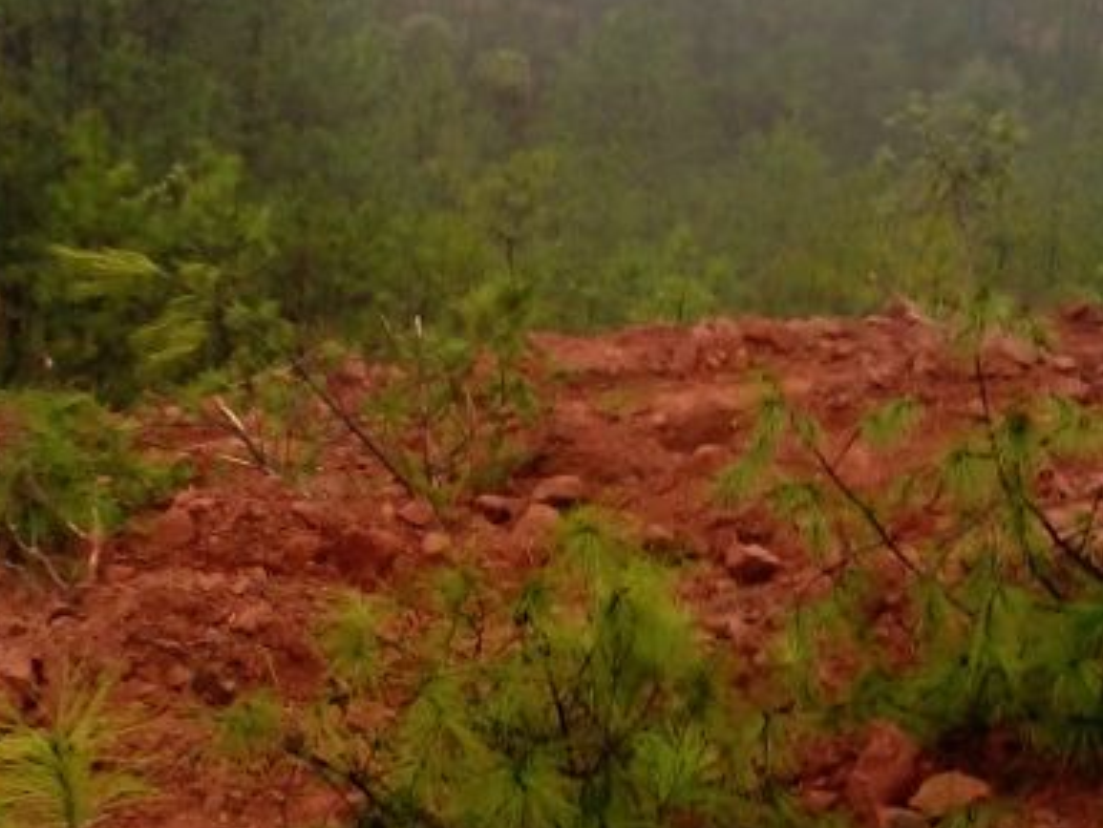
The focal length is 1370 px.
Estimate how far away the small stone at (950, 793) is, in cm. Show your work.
Edge pixels: (908, 811), (987, 783)
Real span ≈ 12.3 cm
Span in the image = √((987 − 908)² + (811 − 783)²) = 84 px
Distance from the camera = focal length × real span ÷ span in the image = 1370 × 12.3 ÷ 84 = 200.6 cm
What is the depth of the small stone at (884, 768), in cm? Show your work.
Edge pixels: (905, 731), (864, 814)
Real span ≈ 14.2 cm
Span in the image = √((905 − 864)² + (814 − 731)²) = 93 px
Distance from the camera = focal length × real span ÷ span in the image = 1370 × 14.2 ÷ 93 = 209.2 cm
